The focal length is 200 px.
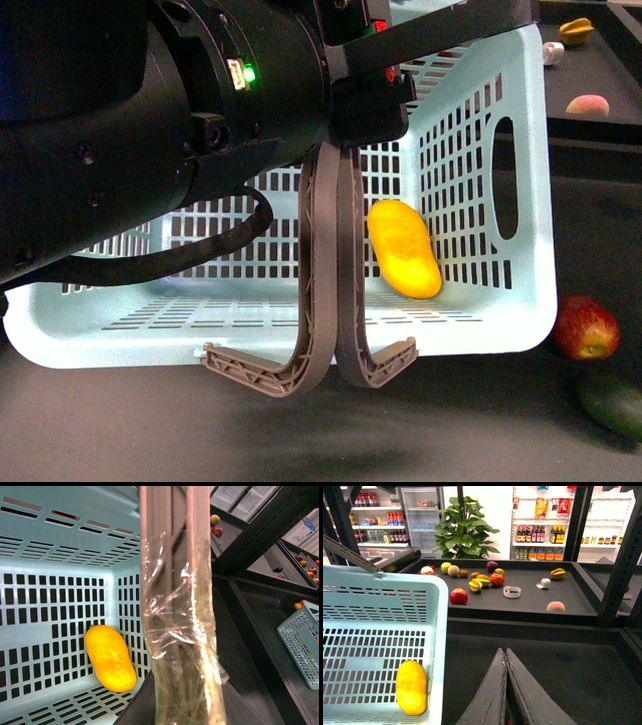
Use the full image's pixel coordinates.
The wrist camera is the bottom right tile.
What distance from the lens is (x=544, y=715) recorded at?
0.06m

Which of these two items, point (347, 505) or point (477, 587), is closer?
point (347, 505)

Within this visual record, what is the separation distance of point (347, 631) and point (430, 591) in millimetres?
279

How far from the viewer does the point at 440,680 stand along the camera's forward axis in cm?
29.8

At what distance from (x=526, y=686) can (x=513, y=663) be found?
0.54 inches

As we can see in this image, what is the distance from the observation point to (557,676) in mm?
631

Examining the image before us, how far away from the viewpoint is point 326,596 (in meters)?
0.41

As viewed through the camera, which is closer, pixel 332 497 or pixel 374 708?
pixel 374 708

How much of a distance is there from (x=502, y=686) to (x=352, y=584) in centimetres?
40.4

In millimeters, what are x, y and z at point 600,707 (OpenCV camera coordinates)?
(323, 273, 539)

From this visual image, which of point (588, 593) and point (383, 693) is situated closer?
point (383, 693)

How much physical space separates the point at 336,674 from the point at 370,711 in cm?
12.1

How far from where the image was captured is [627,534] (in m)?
0.60

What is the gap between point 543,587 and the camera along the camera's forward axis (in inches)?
46.14

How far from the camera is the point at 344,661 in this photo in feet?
1.54

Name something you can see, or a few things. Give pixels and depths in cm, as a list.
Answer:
- shelf (532, 605): 101.2 cm

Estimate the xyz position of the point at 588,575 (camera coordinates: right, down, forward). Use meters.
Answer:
(0.630, -0.191, 1.168)

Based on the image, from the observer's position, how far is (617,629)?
2.416 ft
